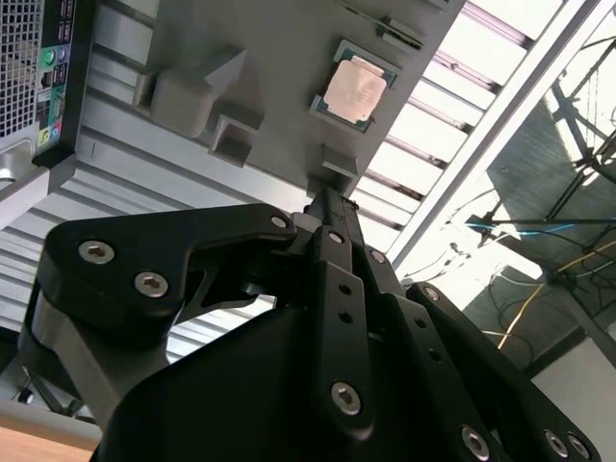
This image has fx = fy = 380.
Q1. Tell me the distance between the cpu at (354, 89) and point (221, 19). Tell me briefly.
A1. 12.2 cm

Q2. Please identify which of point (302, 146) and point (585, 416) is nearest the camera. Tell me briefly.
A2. Closer: point (302, 146)

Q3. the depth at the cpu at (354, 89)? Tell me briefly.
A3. About 31.6 cm from the camera.

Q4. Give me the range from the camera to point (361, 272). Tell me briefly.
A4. Roughly 12.0 cm from the viewpoint.

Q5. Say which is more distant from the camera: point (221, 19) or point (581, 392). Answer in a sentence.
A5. Point (581, 392) is deeper.

